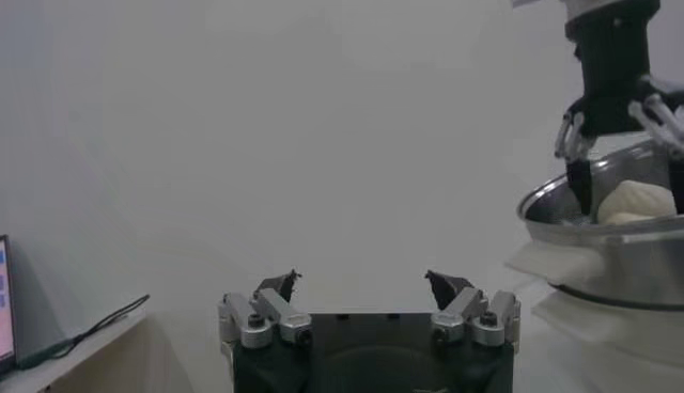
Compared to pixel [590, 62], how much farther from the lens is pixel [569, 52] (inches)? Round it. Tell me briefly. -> About 12 inches.
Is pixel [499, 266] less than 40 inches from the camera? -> yes
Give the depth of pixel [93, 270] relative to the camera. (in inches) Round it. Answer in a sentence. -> It's roughly 29 inches from the lens.
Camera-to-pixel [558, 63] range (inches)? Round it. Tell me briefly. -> 25 inches or so.
